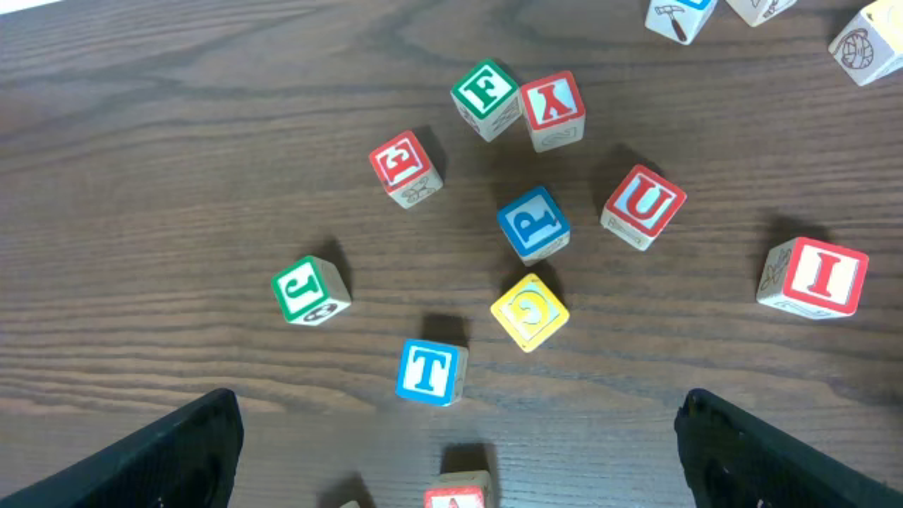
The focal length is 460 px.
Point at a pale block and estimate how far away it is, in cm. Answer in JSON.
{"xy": [813, 274], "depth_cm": 21.0}
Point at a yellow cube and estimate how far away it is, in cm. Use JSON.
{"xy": [531, 312], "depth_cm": 23.4}
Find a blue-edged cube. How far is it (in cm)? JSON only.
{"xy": [433, 361], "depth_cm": 23.9}
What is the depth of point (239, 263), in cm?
31.3
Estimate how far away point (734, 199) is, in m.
0.25
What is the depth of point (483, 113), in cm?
26.3
